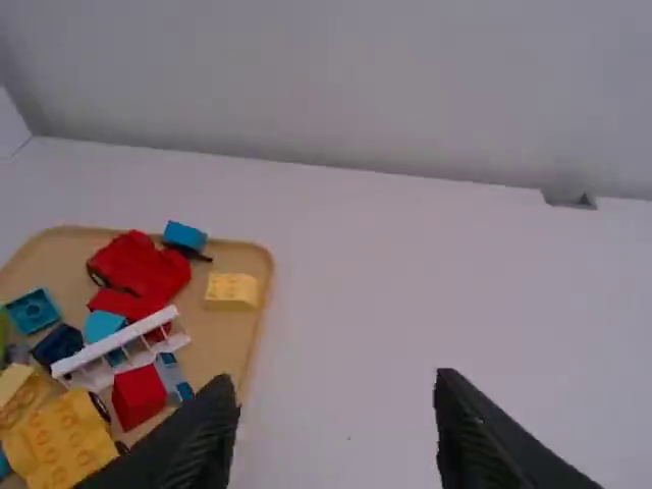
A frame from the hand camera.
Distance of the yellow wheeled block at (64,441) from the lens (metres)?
Approx. 0.276 metres.

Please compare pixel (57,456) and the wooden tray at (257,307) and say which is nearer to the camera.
Pixel (57,456).

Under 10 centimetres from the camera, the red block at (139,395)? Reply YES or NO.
NO.

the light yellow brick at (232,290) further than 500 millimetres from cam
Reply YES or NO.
NO.

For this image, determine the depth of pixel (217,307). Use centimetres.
Approx. 37.8 centimetres.

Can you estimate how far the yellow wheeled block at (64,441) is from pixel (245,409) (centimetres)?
Approx. 12.6 centimetres.

